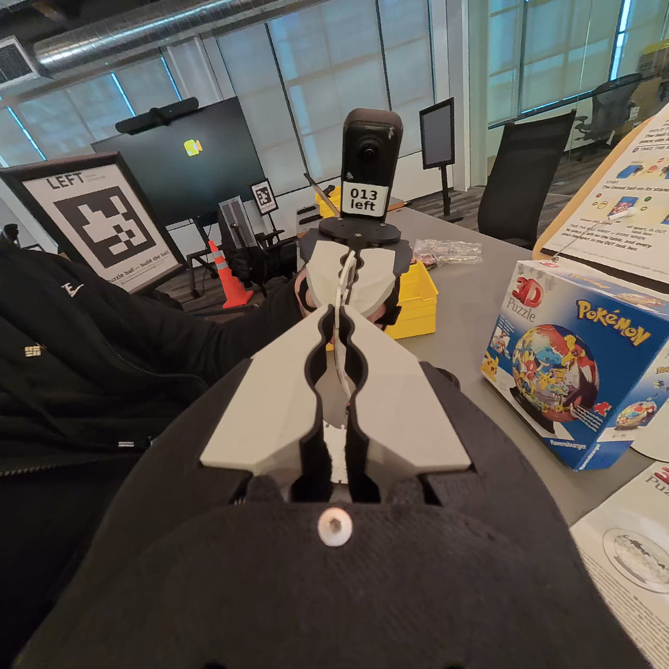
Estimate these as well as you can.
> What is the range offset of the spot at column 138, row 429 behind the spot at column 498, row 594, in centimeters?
29.8 centimeters
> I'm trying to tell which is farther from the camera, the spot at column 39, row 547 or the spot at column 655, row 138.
the spot at column 655, row 138
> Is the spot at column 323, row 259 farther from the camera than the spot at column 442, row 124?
no
